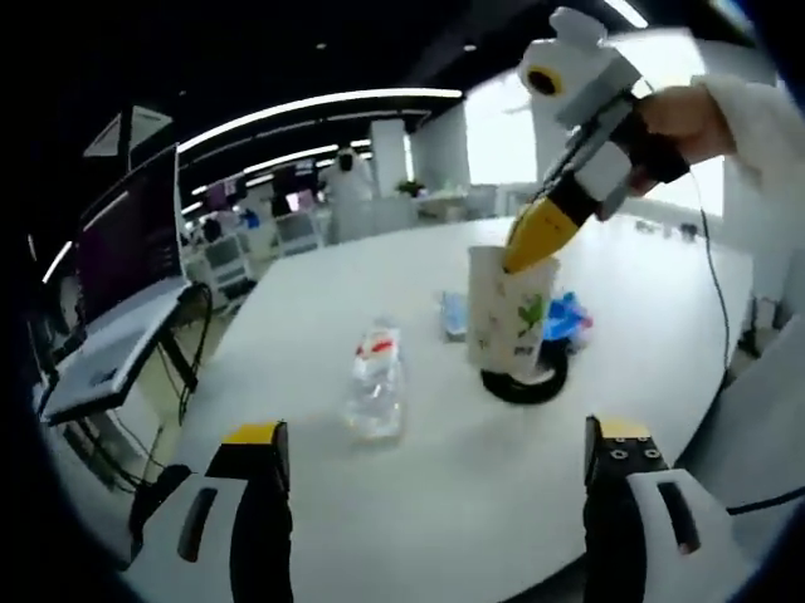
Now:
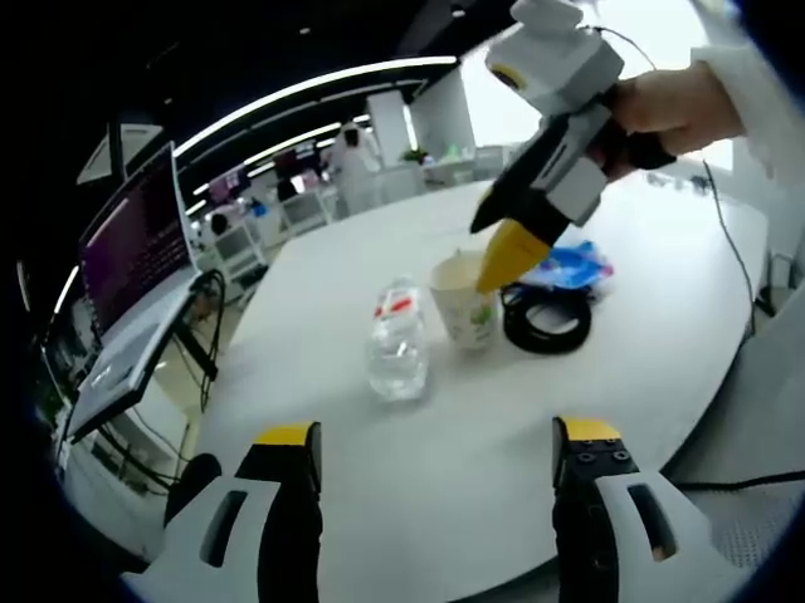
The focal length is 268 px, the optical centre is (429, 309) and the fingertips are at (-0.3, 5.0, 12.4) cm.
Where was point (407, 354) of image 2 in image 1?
[383, 396]
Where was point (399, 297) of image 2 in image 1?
[379, 338]
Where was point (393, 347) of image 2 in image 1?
[370, 387]
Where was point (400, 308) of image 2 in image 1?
[380, 349]
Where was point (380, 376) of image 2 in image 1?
[357, 413]
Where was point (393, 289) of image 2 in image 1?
[374, 328]
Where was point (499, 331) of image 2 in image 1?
[478, 379]
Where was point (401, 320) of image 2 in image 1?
[380, 362]
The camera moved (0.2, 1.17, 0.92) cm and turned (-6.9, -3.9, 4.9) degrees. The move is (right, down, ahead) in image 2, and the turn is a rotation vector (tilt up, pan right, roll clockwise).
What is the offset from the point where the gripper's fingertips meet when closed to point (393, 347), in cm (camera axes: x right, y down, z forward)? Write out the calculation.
Match in image 1: (370, 387)
Lens distortion: small
Corrected for the turn = (370, 387) rotated by (6.9, 3.9, -4.9) degrees = (395, 356)
Shift in y = 356 − 347 = 9 px, too small to triangulate
Estimated depth ≈ 24.4 cm
Right of the camera = (x − centre x) × depth ÷ focal length = (393 − 429) × 24.4 ÷ 268 = -3.3 cm
Down from the camera = (y − centre y) × depth ÷ focal length = (347 − 309) × 24.4 ÷ 268 = 3.5 cm
From the fingertips = (right, down, depth) − fingertips = (-3.3, 3.5, 24.4) − (-0.3, 5.0, 12.4) = (-3.0, -1.5, 12.0) cm
Is that point where the fingertips would close? no
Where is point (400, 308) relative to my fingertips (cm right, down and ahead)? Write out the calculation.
Match in image 1: (380, 349)
Lens distortion: too large to triangulate
Estimated depth ≈ 26.3 cm
Right of the camera = (x − centre x) × depth ÷ focal length = (400 − 429) × 26.3 ÷ 268 = -2.8 cm
Down from the camera = (y − centre y) × depth ÷ focal length = (308 − 309) × 26.3 ÷ 268 = -0.1 cm
From the fingertips = (right, down, depth) − fingertips = (-2.8, -0.1, 26.3) − (-0.3, 5.0, 12.4) = (-2.5, -5.1, 13.9) cm
Is that point where the fingertips would close? no
